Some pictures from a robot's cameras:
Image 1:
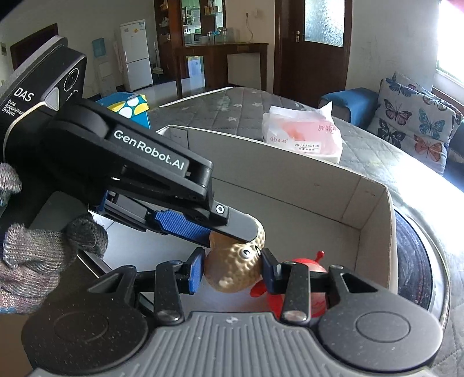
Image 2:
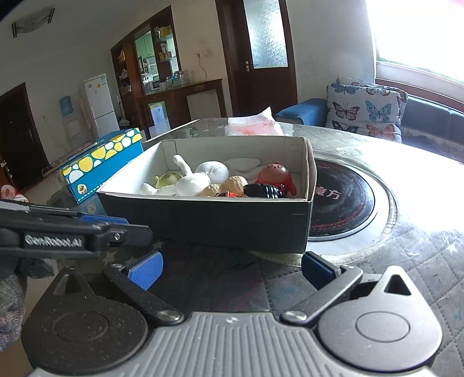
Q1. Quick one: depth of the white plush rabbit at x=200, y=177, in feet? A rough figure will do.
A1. 1 foot

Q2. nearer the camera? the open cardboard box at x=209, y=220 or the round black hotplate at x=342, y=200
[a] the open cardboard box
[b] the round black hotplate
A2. a

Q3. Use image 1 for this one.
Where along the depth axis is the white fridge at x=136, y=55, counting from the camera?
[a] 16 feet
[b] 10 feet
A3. b

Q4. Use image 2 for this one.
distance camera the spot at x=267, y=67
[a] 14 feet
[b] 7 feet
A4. b

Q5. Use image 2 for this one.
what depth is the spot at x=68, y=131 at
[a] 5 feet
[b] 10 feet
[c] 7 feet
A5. b

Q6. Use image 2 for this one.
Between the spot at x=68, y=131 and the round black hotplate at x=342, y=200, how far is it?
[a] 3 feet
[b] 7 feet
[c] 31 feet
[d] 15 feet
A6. d

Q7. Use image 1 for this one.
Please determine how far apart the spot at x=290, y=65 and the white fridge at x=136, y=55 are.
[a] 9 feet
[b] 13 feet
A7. a

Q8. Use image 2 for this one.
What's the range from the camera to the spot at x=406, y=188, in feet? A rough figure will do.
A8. 1 foot

